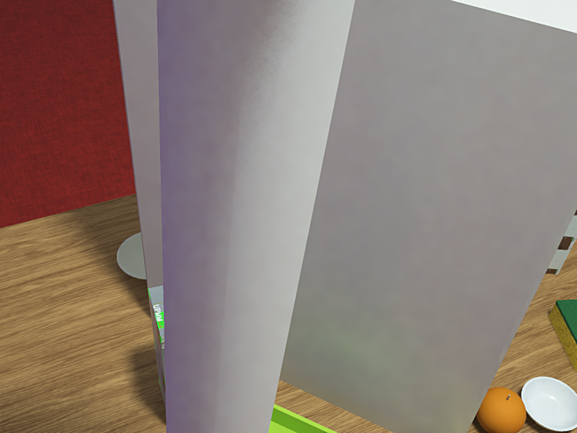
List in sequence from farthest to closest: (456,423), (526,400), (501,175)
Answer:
(526,400), (456,423), (501,175)

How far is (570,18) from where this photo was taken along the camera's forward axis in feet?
1.580

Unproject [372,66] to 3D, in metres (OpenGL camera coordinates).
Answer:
(0.070, 0.125, -0.554)

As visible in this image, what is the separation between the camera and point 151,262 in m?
0.881

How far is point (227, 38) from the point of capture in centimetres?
22.1

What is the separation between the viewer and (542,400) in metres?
0.914

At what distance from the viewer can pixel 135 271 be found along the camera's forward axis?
103.4 cm

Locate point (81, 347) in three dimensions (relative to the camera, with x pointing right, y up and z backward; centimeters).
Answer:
(-29.0, -18.3, -93.3)

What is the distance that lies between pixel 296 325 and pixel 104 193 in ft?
4.934

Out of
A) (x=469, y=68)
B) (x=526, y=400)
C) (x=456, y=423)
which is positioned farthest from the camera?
(x=526, y=400)

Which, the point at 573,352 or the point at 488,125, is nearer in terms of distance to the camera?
the point at 488,125

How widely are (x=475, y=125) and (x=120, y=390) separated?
595 millimetres

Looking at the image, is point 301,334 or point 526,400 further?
point 526,400

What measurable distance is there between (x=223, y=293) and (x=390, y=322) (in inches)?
18.06

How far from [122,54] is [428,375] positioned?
1.595ft

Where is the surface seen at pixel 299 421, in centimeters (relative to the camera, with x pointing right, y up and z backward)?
(1.4, -25.8, -83.7)

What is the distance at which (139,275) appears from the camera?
102.8cm

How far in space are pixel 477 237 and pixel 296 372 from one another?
0.368 meters

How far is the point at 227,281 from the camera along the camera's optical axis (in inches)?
12.05

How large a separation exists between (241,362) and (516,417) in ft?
1.973

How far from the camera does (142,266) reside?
41.13 inches

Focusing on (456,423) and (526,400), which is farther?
(526,400)

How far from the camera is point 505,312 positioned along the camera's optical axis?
0.654 meters
